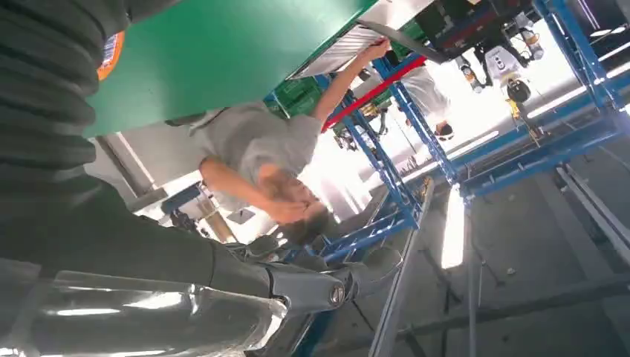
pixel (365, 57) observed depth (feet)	4
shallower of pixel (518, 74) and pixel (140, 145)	pixel (140, 145)
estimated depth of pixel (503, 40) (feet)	9
